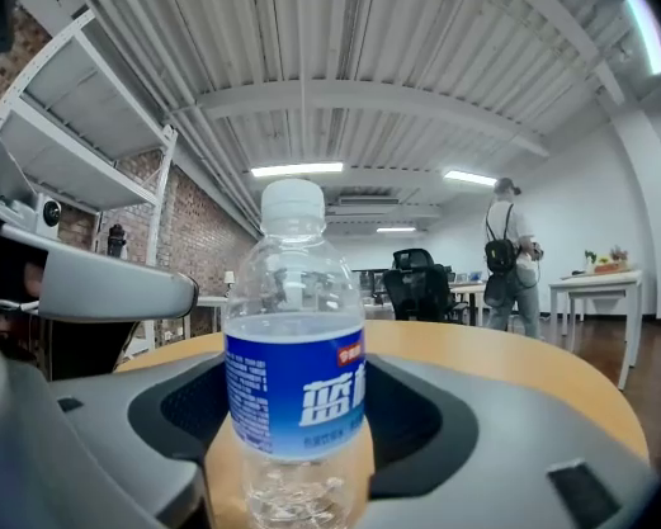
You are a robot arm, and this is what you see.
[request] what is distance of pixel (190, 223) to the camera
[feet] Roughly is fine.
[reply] 6
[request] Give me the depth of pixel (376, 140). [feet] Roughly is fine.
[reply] 8
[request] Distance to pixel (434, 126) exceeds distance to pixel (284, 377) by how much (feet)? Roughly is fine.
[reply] 6
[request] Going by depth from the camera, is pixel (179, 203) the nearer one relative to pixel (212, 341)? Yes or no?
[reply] no
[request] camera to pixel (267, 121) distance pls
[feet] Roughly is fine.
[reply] 6
